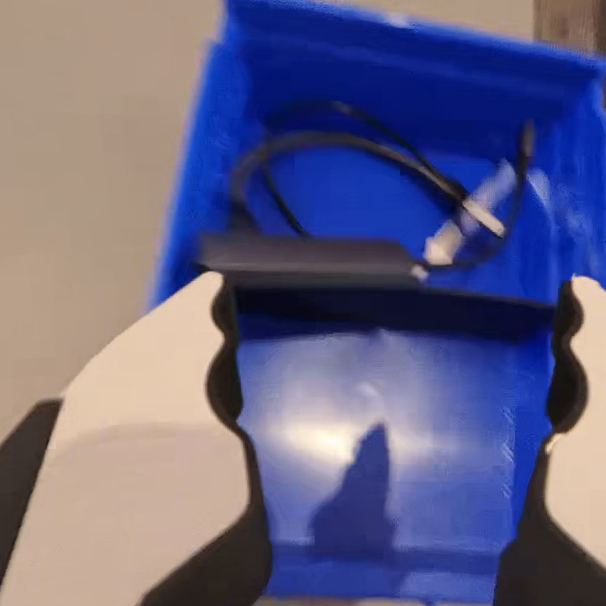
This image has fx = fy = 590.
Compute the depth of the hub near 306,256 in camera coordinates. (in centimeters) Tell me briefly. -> Maybe 28.1 centimeters.
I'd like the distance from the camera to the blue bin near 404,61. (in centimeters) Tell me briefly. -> The depth is 33.3 centimeters.
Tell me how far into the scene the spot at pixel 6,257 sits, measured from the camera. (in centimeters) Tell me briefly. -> About 37.9 centimeters from the camera.
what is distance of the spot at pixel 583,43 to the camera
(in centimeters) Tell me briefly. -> About 134.1 centimeters.
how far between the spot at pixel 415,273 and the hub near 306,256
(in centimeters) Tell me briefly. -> ~5.7 centimeters
